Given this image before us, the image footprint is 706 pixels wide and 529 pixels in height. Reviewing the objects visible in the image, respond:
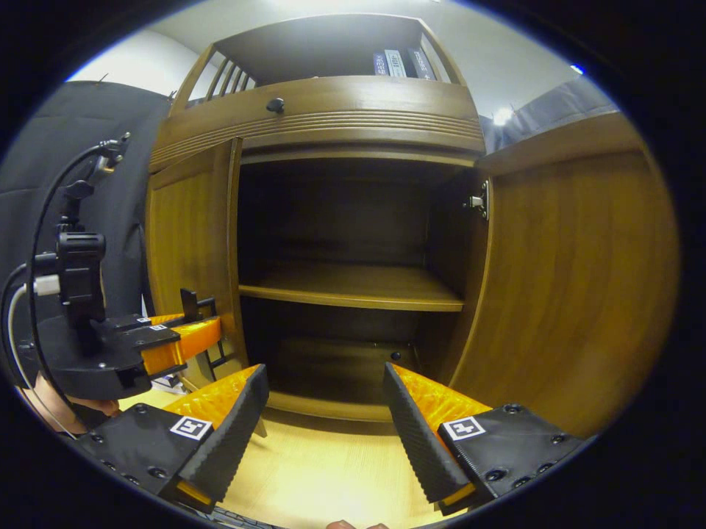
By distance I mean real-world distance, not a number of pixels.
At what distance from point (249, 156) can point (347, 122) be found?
138mm

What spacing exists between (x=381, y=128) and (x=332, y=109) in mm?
70

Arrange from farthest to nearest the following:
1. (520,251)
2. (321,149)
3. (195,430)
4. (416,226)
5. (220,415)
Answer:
1. (416,226)
2. (321,149)
3. (520,251)
4. (220,415)
5. (195,430)

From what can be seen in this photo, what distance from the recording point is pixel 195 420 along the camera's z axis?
60mm

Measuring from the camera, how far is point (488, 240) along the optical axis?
0.768ft

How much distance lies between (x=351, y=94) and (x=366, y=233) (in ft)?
1.15

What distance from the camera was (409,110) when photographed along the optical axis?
9.10 inches

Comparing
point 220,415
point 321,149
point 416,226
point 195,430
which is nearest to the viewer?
point 195,430

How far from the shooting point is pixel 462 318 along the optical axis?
288 millimetres

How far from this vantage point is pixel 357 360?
1.580ft

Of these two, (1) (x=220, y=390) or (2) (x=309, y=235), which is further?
(2) (x=309, y=235)

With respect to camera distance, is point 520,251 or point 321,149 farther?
point 321,149

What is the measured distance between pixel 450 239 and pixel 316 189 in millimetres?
325

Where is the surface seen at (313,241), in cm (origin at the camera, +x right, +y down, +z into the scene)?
(-9.2, -6.2, 54.6)

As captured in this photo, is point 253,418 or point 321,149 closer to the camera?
point 253,418

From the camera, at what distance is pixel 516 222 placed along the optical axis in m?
0.18

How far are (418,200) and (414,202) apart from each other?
1.1 cm

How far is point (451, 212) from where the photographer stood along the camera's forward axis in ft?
1.23

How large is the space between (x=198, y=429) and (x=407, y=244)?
52.2cm

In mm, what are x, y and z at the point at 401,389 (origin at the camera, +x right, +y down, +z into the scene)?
(29, 77, 111)

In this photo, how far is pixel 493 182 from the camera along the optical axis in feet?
0.71

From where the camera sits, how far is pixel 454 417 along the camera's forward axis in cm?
7.9

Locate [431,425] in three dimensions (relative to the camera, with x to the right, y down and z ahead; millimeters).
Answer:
(37, 79, 76)
